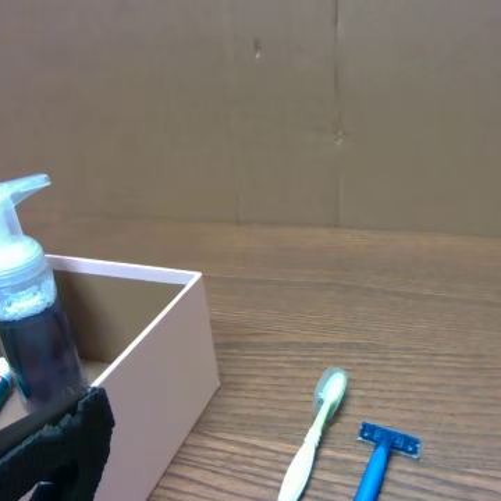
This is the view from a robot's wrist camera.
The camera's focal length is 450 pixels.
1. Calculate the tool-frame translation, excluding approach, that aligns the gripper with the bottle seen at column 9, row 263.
Left: 8.2 inches, down: 2.4 inches
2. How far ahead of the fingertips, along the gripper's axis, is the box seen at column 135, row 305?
Approximately 8.9 inches
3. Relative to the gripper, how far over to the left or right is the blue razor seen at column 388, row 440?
Right: 1.8 inches
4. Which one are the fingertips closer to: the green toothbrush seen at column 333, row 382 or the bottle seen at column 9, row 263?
The green toothbrush
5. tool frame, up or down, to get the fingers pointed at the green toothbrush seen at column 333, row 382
Down
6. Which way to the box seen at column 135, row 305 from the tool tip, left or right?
Left
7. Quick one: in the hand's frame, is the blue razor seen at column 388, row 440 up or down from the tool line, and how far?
Down: 6.6 inches
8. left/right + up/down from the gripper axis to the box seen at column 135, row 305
Left: 5.6 inches, down: 4.5 inches
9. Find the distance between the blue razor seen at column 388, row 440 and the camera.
Approximately 11.7 inches
